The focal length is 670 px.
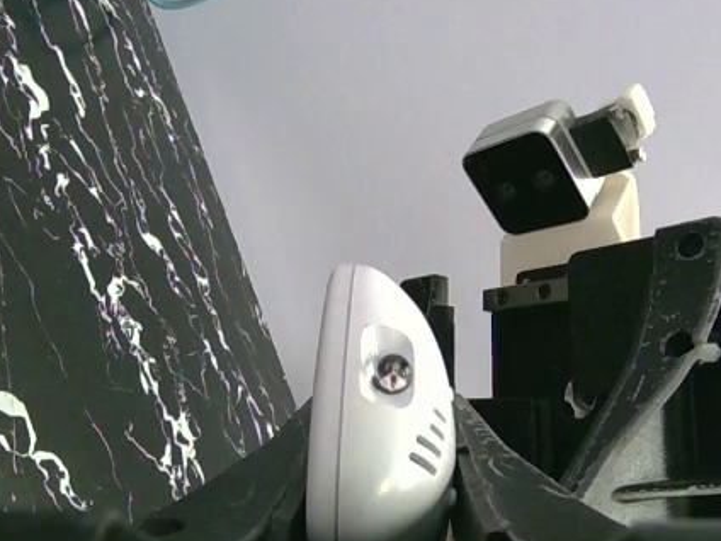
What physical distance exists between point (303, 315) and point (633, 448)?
0.636 meters

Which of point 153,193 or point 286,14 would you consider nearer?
point 153,193

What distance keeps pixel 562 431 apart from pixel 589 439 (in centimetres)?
7.6

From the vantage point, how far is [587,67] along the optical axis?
0.699 meters

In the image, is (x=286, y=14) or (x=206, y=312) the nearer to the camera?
(x=206, y=312)

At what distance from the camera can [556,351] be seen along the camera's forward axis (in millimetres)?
248

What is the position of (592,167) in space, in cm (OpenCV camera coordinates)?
(8.7, -3.8, 24.7)

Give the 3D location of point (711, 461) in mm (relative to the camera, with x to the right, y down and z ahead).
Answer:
(100, 54, 178)

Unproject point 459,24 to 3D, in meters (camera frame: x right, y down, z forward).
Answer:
(0.105, -0.258, 0.712)

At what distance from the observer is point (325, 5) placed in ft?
2.393

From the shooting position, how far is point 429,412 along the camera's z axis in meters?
0.086

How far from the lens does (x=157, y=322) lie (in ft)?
1.675

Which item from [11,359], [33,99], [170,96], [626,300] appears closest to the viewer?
[626,300]

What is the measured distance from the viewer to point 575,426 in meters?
0.231

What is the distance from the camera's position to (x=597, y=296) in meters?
0.221

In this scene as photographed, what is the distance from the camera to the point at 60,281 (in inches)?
16.35

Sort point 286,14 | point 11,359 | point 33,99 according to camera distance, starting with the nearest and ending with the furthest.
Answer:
point 11,359 < point 33,99 < point 286,14

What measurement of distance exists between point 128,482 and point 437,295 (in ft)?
0.854

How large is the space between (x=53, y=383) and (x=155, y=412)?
0.101 meters

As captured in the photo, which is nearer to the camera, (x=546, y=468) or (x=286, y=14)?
(x=546, y=468)

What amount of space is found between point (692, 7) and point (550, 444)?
24.22 inches

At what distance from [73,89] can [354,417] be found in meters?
0.491

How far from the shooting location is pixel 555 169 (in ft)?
0.801
